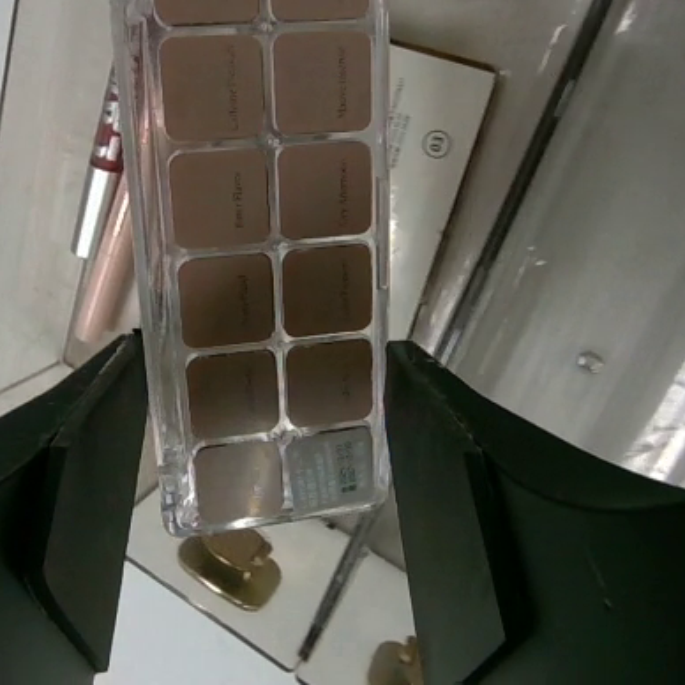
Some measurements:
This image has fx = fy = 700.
* **the palette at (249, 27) approach depth from the jaw tips:** 0.032 m
